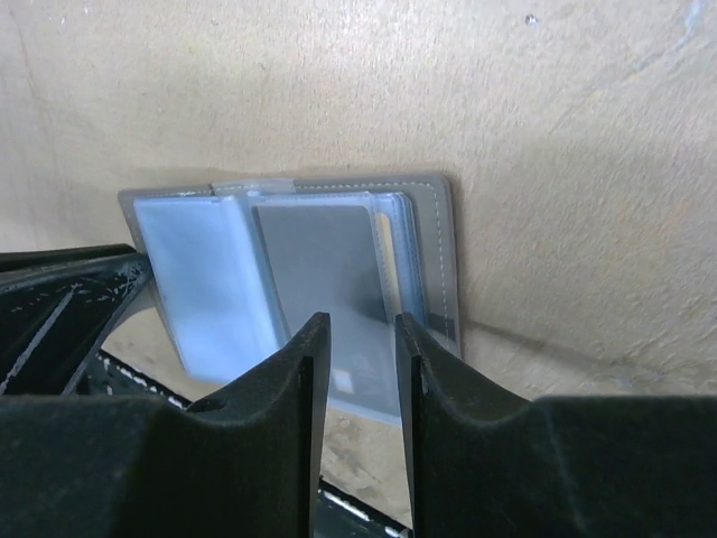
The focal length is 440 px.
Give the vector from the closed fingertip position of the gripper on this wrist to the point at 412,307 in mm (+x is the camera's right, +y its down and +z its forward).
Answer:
(17, -5, 2)

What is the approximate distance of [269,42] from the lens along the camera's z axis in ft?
0.482

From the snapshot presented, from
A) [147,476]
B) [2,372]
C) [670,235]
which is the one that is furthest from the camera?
[2,372]

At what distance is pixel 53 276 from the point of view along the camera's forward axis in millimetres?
176

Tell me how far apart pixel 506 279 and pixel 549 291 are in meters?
0.013

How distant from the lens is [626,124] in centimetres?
10.6

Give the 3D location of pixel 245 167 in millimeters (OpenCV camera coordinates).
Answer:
(-48, -43, 176)

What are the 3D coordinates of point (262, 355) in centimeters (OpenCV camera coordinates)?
(-4.8, 3.8, 20.6)

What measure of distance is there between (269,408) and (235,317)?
0.138 metres

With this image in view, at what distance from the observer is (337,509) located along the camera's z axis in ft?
0.799

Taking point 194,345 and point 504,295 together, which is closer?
point 504,295

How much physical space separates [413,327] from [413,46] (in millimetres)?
80

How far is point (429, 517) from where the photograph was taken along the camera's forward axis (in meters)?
0.081

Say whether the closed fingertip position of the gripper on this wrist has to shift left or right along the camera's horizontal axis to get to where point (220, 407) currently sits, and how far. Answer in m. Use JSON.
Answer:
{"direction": "left", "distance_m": 0.023}

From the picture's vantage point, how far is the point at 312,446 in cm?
9.9

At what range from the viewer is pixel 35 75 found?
0.224 meters

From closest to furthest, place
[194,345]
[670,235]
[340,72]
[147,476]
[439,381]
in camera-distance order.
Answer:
[147,476] → [439,381] → [670,235] → [340,72] → [194,345]

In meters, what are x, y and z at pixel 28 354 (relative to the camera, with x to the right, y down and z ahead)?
(-0.134, 0.032, 0.173)

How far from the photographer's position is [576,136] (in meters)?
0.113

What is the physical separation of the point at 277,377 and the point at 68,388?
0.491ft

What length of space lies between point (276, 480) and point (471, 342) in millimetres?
105

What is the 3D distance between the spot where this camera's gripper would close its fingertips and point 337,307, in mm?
22

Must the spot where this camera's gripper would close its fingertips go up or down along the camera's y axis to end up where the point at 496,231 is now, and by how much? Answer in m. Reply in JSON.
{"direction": "up", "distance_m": 0.029}

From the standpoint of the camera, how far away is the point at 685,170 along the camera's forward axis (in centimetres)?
10.4

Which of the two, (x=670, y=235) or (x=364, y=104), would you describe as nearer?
(x=670, y=235)

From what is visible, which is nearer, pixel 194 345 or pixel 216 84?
pixel 216 84

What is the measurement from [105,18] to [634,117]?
20.2 centimetres
